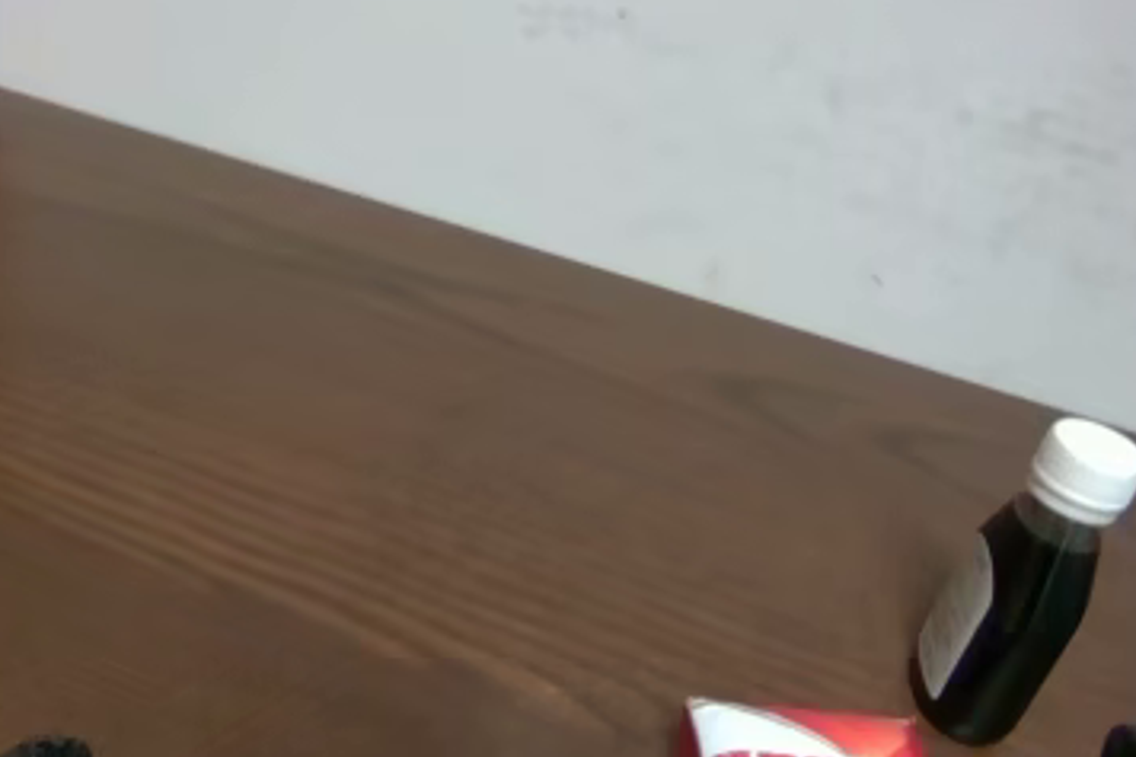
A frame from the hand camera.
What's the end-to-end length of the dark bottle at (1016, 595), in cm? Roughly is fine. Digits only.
12
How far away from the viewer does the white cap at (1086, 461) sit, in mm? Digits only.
308
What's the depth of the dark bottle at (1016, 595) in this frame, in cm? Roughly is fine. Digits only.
33
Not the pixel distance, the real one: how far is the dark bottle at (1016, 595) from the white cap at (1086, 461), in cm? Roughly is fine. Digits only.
5
